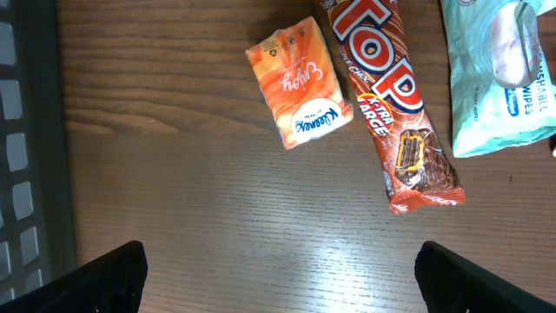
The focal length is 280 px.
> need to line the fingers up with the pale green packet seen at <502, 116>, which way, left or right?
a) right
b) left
a) right
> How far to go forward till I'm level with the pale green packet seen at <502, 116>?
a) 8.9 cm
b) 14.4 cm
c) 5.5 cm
a) 8.9 cm
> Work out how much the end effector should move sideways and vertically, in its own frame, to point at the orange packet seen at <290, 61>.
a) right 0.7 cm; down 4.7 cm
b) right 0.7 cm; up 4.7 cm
b) right 0.7 cm; up 4.7 cm
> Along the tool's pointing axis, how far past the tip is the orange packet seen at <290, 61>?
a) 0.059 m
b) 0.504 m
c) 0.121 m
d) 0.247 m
c) 0.121 m
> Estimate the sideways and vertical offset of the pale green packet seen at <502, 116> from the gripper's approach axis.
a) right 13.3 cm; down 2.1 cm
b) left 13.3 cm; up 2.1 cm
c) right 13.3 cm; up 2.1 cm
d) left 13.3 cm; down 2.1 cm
c) right 13.3 cm; up 2.1 cm
